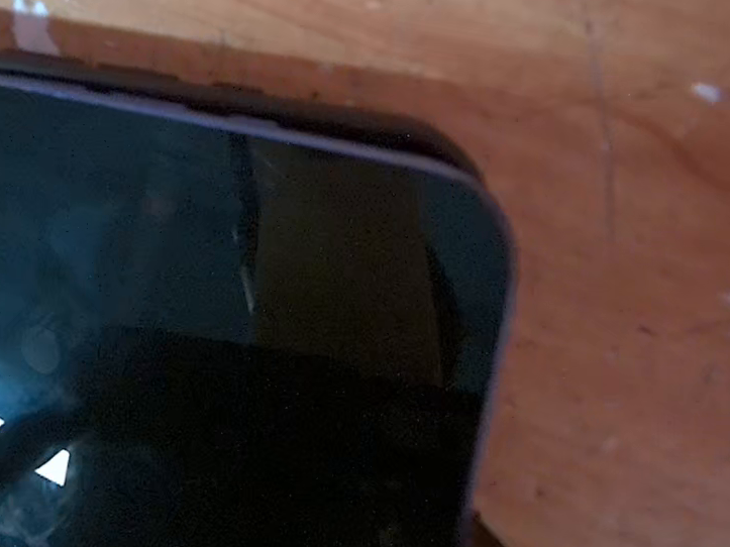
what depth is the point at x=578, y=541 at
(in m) approx. 0.120m
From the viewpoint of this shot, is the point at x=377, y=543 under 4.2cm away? no
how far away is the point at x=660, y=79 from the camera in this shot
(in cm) approx. 10.1cm
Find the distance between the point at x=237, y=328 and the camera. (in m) approx. 0.093m
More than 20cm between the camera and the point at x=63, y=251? no
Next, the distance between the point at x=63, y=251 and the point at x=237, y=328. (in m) approx. 0.026m
